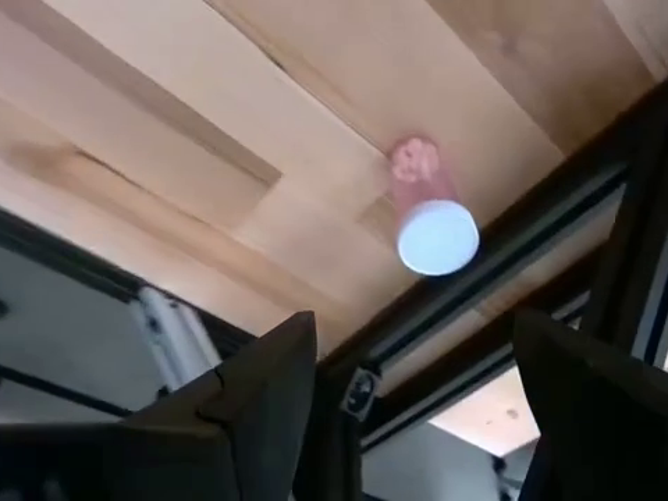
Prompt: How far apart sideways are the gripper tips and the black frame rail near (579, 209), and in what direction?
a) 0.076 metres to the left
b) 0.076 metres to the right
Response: b)

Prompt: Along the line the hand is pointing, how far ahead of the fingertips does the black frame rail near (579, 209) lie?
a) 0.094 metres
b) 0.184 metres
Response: a)

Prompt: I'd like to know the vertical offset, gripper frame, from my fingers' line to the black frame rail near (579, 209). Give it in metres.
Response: 0.004 metres up

